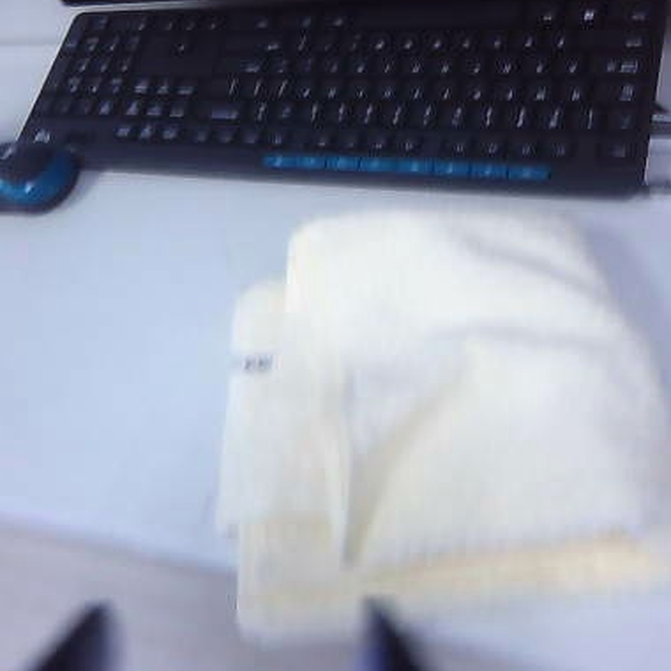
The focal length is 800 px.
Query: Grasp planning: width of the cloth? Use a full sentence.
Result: The span of the cloth from edge to edge is 19.4 cm.
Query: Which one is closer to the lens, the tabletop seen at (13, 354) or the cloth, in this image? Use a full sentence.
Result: Of the tabletop and the cloth, the one in front from the camera's view is the cloth.
